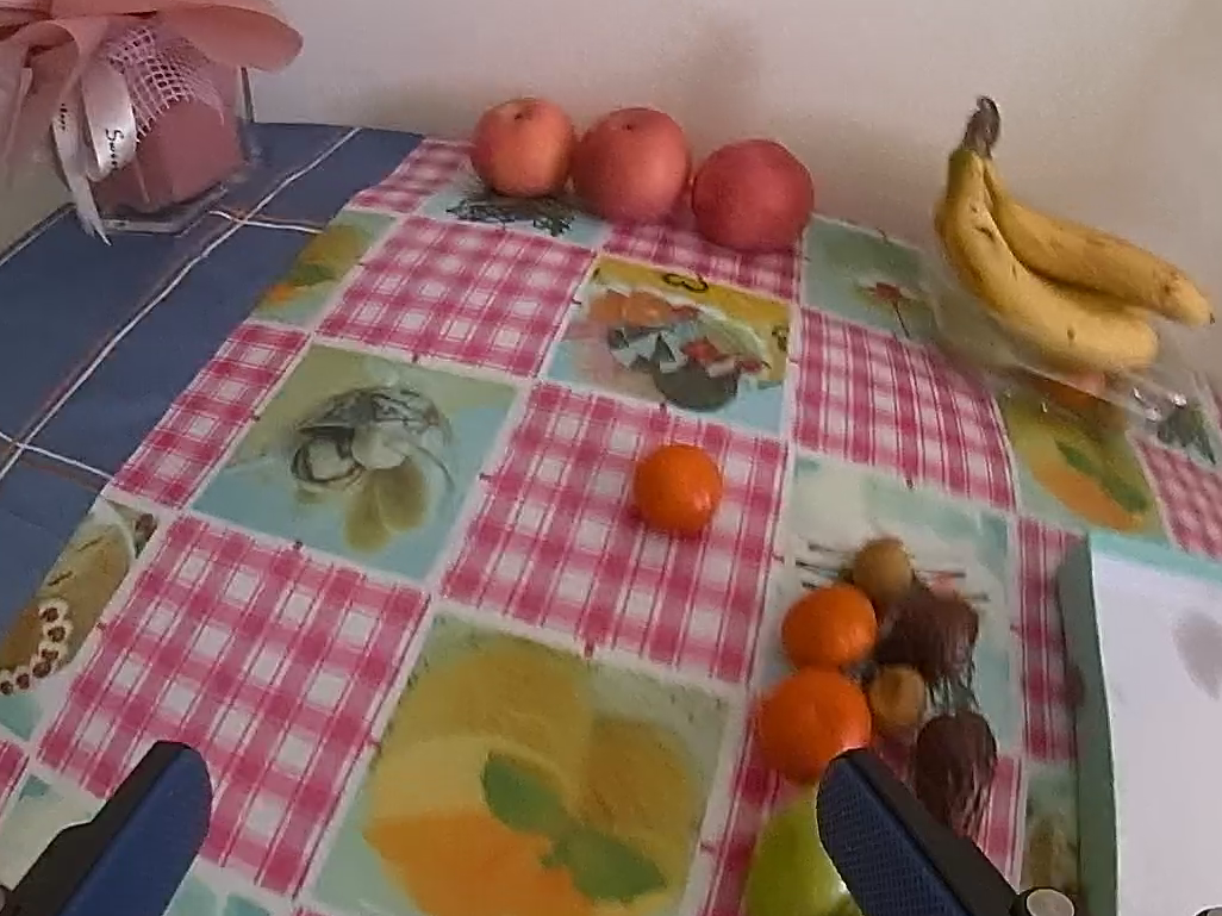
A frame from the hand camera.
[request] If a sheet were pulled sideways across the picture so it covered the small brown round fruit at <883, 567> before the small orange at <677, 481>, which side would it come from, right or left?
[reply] right
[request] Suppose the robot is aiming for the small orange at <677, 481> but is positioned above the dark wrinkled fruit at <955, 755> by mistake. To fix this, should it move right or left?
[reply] left
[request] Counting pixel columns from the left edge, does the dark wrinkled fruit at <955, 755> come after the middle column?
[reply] yes
